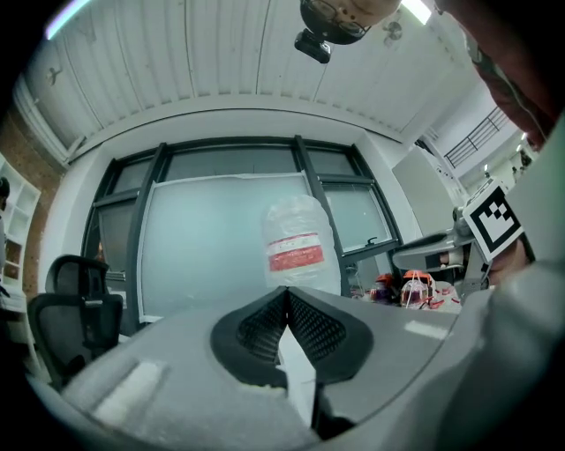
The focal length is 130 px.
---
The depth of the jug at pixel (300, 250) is 0.40 m.
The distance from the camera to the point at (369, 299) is 1.27 m.
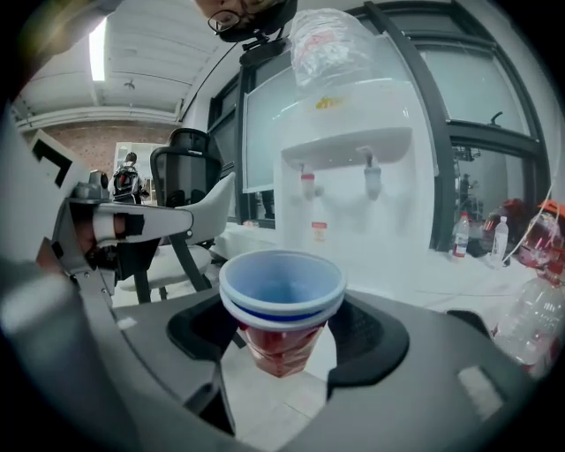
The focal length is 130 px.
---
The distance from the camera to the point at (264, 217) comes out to 1.39 m.
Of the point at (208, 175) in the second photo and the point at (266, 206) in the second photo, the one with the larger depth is the point at (266, 206) in the second photo.
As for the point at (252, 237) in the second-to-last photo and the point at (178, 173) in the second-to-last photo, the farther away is the point at (178, 173) in the second-to-last photo.
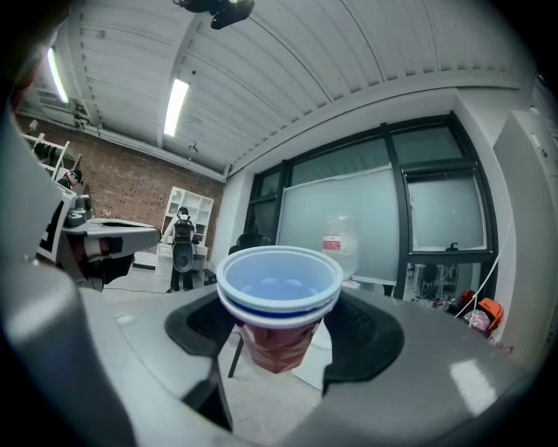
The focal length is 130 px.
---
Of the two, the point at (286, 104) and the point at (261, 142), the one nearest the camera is the point at (286, 104).
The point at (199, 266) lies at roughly 2.51 m from the camera.
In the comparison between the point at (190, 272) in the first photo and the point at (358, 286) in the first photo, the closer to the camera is the point at (190, 272) in the first photo.
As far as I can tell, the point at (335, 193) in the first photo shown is 1.35 m from the camera.
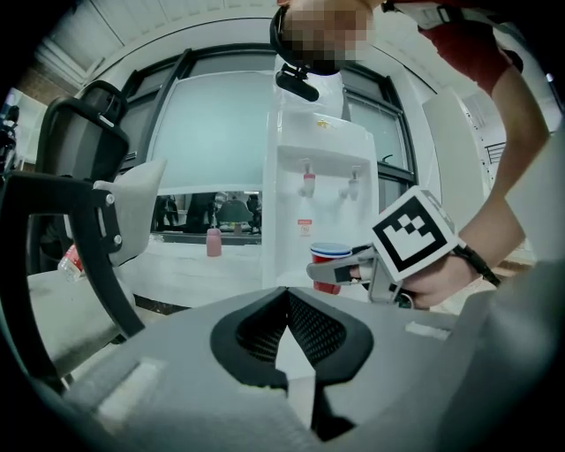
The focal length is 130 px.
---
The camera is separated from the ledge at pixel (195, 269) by 0.56 m.
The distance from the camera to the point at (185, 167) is 0.83 m.
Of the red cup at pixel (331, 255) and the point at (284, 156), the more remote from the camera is the point at (284, 156).
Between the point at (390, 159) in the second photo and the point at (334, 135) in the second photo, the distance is 0.10 m.
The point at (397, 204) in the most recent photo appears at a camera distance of 0.10 m.
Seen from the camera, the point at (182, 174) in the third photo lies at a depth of 2.59 m.
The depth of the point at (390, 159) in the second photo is 0.17 m.
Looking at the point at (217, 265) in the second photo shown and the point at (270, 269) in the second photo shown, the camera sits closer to the point at (270, 269) in the second photo shown.
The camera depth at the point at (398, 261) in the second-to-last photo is 0.89 m.
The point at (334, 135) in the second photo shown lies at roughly 0.19 m from the camera.
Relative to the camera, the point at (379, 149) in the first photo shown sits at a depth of 1.37 m.
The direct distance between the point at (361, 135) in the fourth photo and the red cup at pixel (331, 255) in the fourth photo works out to 0.32 m.
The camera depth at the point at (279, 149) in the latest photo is 0.26 m.
